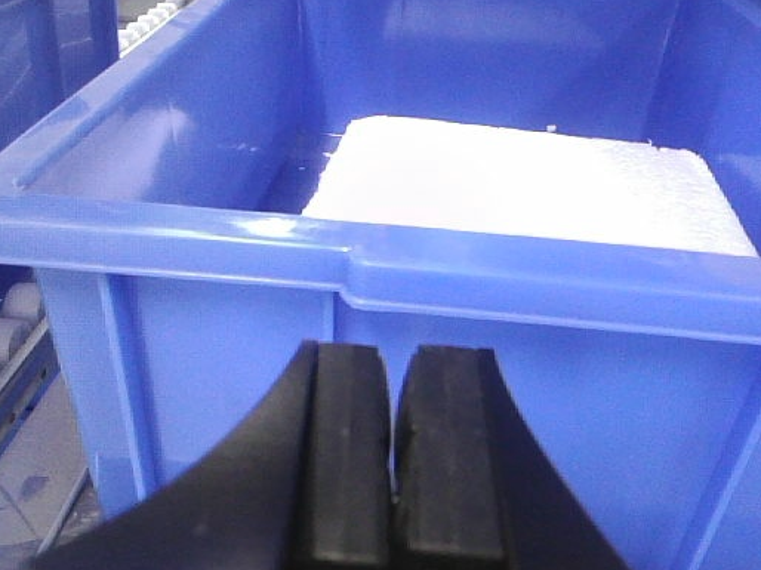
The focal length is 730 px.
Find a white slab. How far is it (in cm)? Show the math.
Position in the image: (524, 184)
Edges: (327, 165), (727, 200)
Size in the image = √((727 − 327)² + (200 − 165)²) = 402 px
Actual size ≈ 24.0 cm
Distance = focal length × actual size ÷ size in the image = 730 × 24.0 ÷ 402 = 43.6 cm
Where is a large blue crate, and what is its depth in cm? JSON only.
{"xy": [406, 283], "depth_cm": 18.4}
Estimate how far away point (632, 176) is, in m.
0.455
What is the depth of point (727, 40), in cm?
49.0
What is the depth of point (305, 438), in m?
0.089
